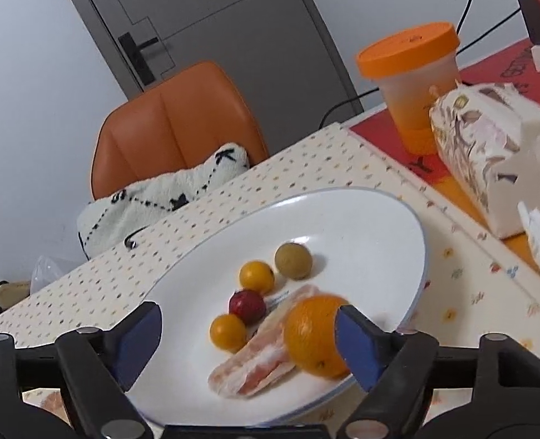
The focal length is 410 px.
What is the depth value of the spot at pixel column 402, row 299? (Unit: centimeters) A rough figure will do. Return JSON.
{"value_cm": 19}
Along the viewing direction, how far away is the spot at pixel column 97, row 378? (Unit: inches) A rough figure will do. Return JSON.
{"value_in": 3}
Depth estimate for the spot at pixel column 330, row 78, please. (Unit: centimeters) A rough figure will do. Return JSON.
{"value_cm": 166}
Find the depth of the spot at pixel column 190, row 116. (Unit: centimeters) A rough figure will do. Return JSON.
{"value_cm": 89}
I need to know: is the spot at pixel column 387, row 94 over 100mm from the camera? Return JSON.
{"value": true}
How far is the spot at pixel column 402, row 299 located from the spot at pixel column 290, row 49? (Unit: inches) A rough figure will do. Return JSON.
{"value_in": 62}
